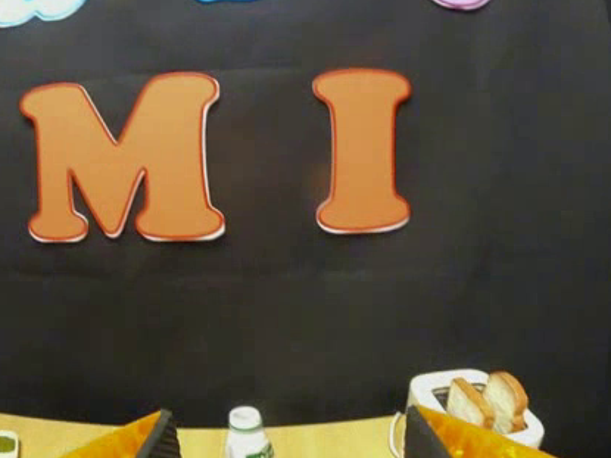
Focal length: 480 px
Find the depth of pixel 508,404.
45.7 cm
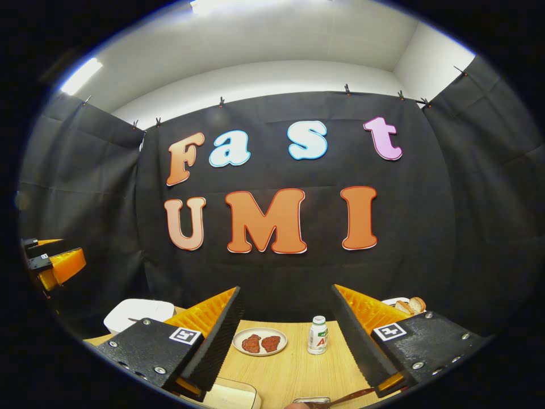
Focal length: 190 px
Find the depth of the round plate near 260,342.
48.5 cm
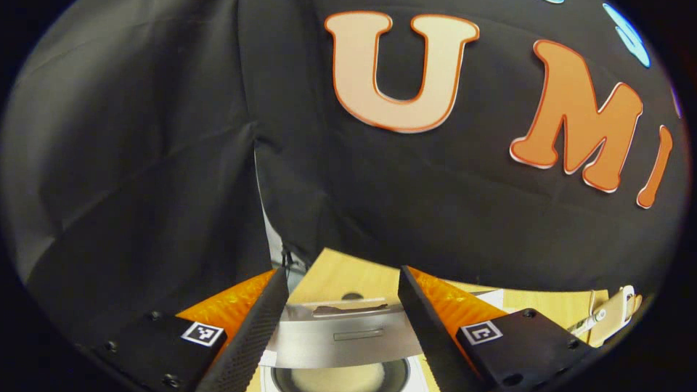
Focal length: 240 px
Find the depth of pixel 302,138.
67.9 cm
